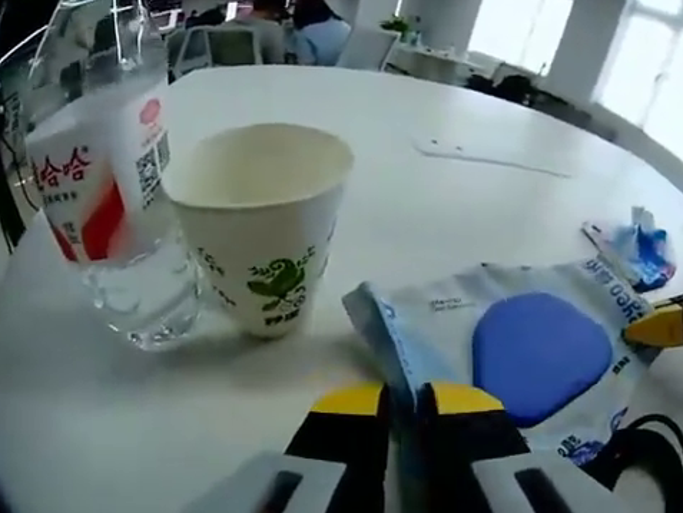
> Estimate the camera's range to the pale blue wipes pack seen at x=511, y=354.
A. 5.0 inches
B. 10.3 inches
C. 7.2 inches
A.
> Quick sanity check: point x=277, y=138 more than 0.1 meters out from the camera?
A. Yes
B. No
A.
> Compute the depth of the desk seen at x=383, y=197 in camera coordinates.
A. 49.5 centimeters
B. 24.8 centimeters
B.
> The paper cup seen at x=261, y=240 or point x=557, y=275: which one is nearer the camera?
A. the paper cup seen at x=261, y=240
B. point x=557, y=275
A.
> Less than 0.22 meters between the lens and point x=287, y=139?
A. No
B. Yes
B.
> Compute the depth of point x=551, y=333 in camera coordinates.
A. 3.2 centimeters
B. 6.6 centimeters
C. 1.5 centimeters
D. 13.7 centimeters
D.
